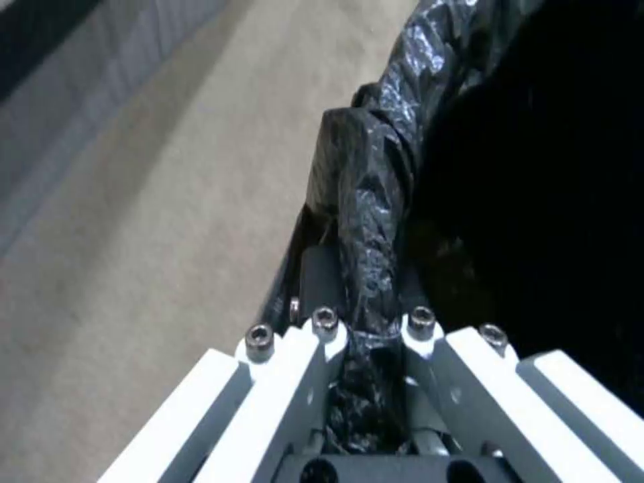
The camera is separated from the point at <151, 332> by 0.443 m.
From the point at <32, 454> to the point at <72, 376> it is 0.069 m.
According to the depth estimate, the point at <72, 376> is 0.407 m from the camera.
